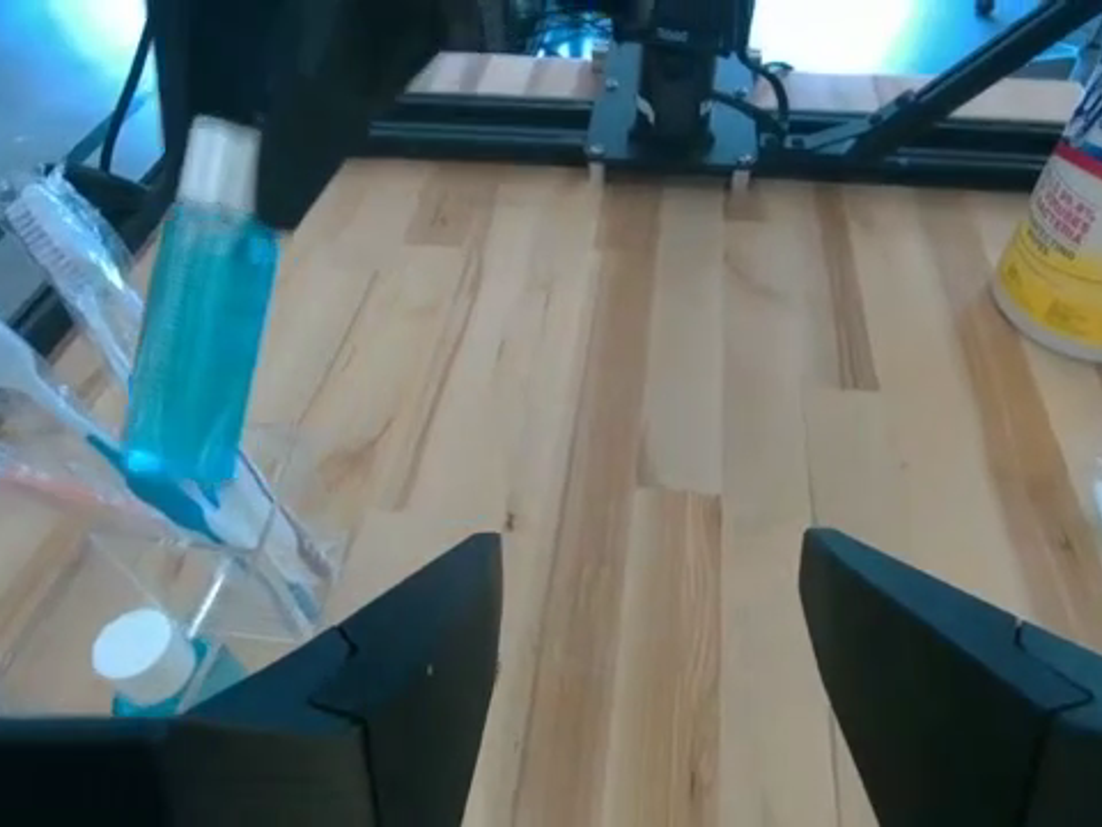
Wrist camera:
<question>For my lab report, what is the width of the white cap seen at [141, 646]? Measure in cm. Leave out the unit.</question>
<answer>3.0</answer>
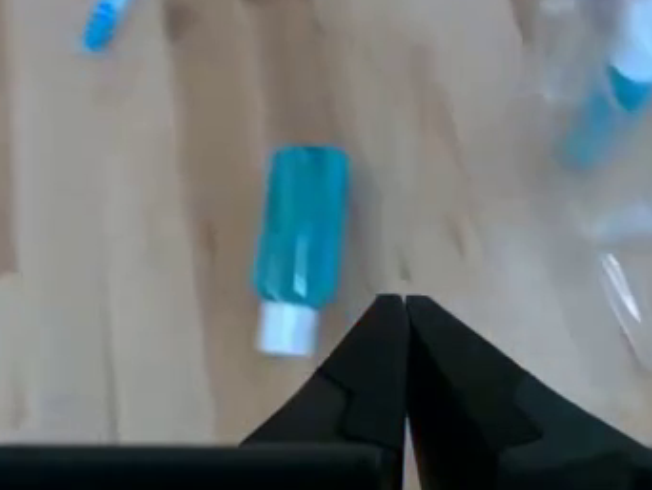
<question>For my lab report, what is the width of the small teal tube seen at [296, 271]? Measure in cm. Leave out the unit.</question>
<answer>3.6</answer>
